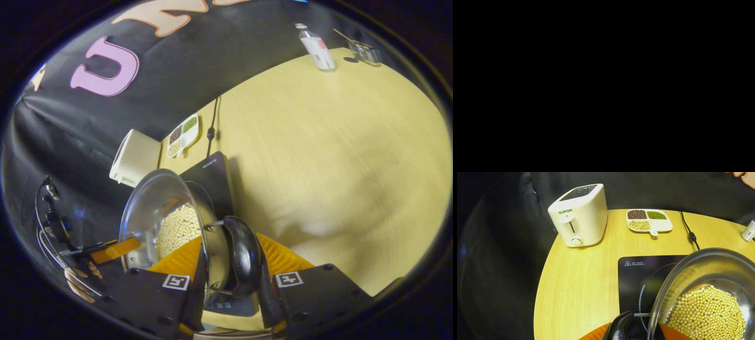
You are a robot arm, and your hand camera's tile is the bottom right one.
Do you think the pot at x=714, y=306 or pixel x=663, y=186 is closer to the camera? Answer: the pot at x=714, y=306
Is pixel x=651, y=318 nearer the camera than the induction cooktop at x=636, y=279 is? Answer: yes
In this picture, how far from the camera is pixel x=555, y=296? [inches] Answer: 10.6 inches
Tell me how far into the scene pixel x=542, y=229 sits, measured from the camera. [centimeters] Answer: 58.0 centimeters
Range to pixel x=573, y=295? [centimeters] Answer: 26.4 centimeters
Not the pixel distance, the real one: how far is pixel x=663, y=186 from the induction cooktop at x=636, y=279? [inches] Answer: 18.1 inches
